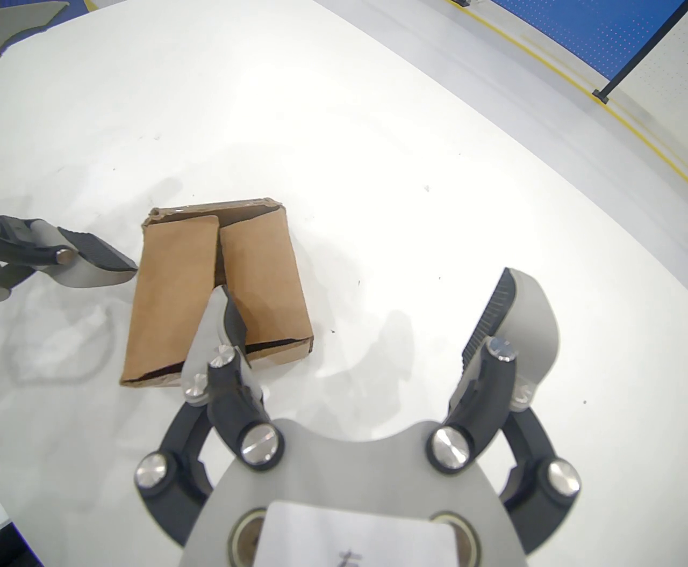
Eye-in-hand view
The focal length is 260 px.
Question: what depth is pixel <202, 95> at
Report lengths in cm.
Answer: I'd estimate 27.3 centimeters.

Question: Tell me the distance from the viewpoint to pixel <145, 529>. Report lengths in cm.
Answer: 13.3 centimeters.

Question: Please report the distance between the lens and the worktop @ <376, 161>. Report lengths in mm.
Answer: Around 287 millimeters.

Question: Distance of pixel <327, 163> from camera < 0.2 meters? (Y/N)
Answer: N

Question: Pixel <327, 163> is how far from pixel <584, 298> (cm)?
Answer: Looks like 31.3 centimeters.

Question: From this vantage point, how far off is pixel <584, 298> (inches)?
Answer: Looks like 10.7 inches.

